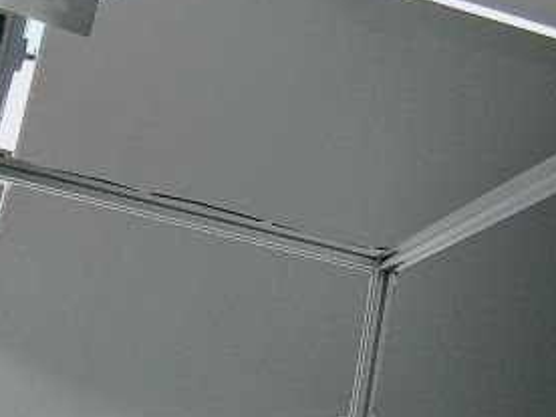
Tell me how far into the scene pixel (276, 387) sits, measured from the camera. Give it in m. Format: JSON

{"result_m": 2.71}

Let me know the depth of pixel (129, 63). Give it in m. Format: JSON

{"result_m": 2.85}

Camera-to-pixel (35, 264) range? Give it in m. Format: JSON

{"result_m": 2.61}

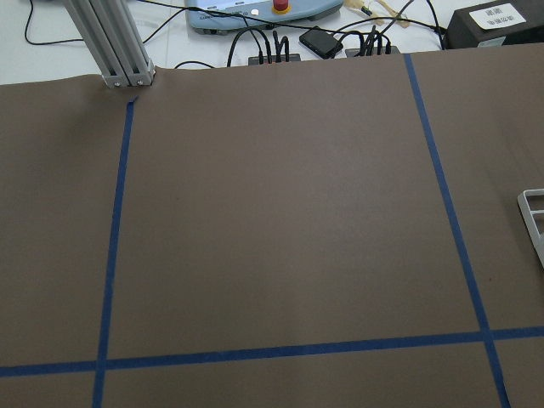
Tell me how far into the scene pixel (320, 342) sits, measured from the camera. Give it in m. Format: JSON

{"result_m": 0.40}

Let me know the depth of pixel (524, 173). Give it in m. Format: JSON

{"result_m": 0.48}

Camera-to-pixel (32, 262) range? Give it in m. Format: JSON

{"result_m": 0.46}

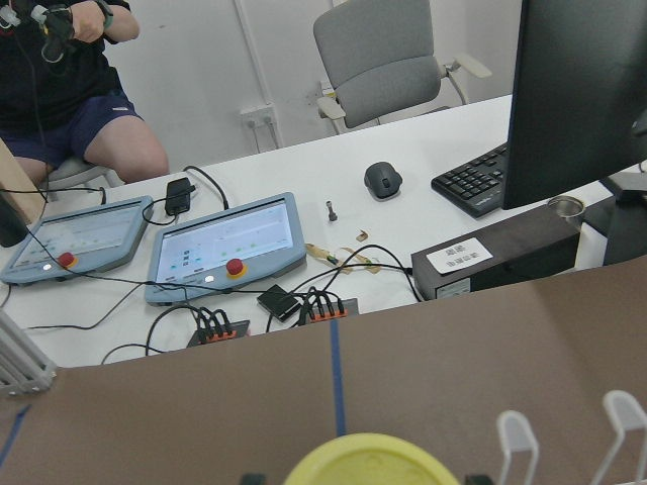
Tell me how far into the scene pixel (137, 419) sits, measured from the camera. Give it in m. Format: JSON

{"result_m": 0.54}

Let me know the depth of pixel (596, 139). Give it in m. Format: JSON

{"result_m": 0.59}

Camera-to-pixel (33, 256) range? Give it in m. Format: JSON

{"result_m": 1.02}

